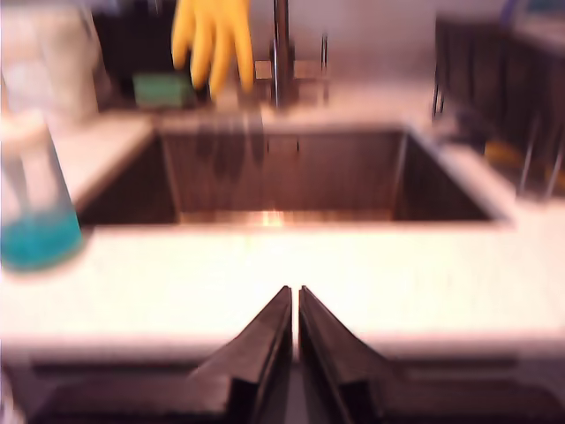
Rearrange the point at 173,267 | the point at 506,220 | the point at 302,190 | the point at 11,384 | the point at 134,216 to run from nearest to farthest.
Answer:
the point at 11,384 → the point at 173,267 → the point at 506,220 → the point at 134,216 → the point at 302,190

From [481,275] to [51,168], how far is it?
33.8 centimetres

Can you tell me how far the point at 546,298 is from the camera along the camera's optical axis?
288mm

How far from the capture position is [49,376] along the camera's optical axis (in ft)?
0.863

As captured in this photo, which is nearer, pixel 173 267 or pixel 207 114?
pixel 173 267

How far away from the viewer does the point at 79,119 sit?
0.653 meters

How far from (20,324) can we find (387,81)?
0.702 metres

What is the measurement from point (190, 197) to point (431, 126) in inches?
17.57

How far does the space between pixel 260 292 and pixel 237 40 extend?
1.470ft

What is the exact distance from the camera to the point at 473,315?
27.4cm

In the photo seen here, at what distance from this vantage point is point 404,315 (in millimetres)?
275

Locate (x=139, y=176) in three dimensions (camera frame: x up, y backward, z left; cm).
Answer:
(5.6, -63.5, 23.3)

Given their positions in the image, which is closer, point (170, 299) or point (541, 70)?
point (170, 299)

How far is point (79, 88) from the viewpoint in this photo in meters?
0.635

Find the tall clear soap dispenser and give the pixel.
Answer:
(31, 190)

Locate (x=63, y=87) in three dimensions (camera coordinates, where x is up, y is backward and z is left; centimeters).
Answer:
(18.8, -61.2, 34.0)

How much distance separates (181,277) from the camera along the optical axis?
0.316 meters

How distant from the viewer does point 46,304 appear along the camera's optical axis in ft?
0.949
